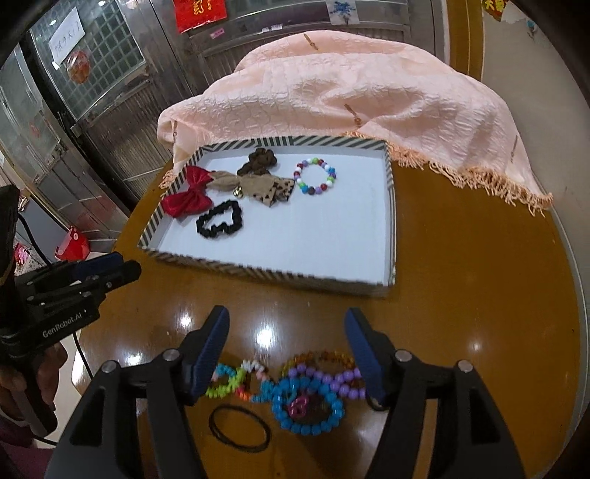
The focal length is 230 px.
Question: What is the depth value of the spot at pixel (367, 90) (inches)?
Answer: Around 11 inches

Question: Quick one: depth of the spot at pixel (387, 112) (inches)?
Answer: Around 12 inches

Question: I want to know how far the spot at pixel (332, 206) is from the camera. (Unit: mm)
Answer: Around 280 millimeters

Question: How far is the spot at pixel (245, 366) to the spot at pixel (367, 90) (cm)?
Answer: Around 42 centimeters

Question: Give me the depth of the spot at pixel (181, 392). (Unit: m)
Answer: Around 0.06 meters

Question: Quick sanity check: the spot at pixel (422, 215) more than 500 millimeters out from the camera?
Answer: No

